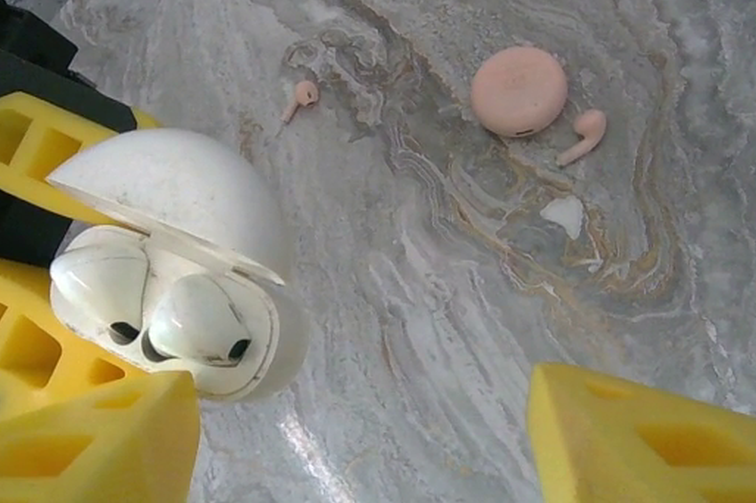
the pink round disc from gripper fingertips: 22.9 cm
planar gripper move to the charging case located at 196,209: left 2.5 cm, up 3.1 cm
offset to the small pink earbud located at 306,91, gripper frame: left 3.2 cm, down 3.7 cm, forward 29.0 cm
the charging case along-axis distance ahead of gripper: 0.6 cm
